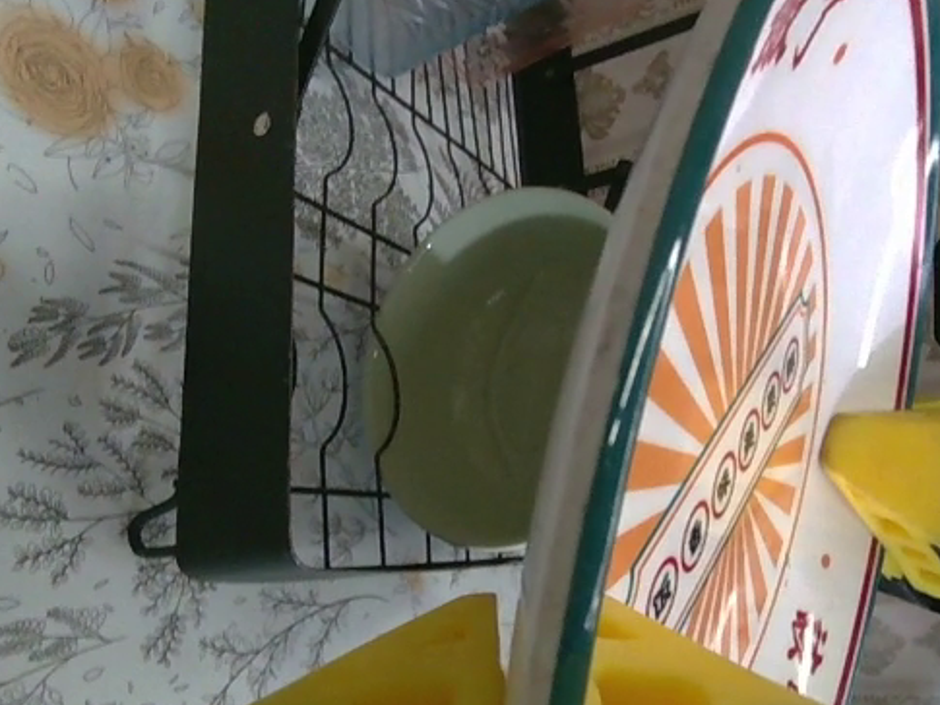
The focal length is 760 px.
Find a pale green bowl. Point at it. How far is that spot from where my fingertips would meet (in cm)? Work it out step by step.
Where the fingertips would meet: pixel (525, 635), depth ≈ 9.4 cm
Pale green bowl: pixel (479, 314), depth ≈ 34.9 cm
Ahead = object depth − fingertip depth = 34.9 − 9.4 = 25.5 cm
Right of the fingertips ≈ -1.6 cm
Down from the fingertips ≈ -5.5 cm
Total distance = √(ahead² + right² + down²) = √(25.5² + (-1.6)² + (-5.5)²) = 26.1 cm
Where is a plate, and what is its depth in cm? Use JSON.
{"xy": [751, 310], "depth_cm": 13.9}
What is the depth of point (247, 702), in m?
0.28
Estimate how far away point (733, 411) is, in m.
0.14
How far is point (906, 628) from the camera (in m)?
0.70
